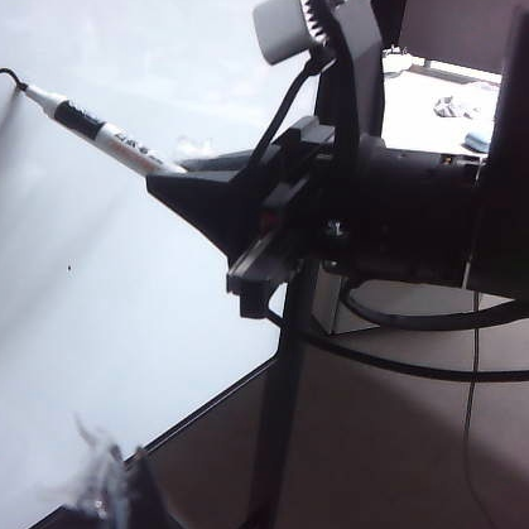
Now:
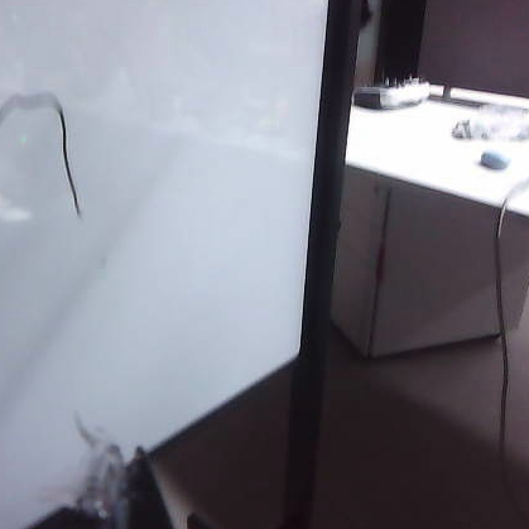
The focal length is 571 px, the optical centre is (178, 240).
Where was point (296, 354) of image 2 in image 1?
[272, 355]
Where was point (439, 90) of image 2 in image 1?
[421, 61]
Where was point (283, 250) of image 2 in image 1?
hidden
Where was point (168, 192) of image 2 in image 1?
hidden
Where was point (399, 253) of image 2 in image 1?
hidden
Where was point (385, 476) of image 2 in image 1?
[344, 456]
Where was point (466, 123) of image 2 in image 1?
[448, 100]
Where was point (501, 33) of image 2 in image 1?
[489, 6]
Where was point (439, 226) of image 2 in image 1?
hidden
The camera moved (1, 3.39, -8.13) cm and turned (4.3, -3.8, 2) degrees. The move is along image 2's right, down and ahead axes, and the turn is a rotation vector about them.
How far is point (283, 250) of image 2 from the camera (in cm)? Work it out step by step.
In image 1: hidden, so can't triangulate
Depth by eye ≈ 65.5 cm
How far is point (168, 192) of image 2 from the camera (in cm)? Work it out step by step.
In image 1: hidden, so can't triangulate
Depth by eye ≈ 50.8 cm
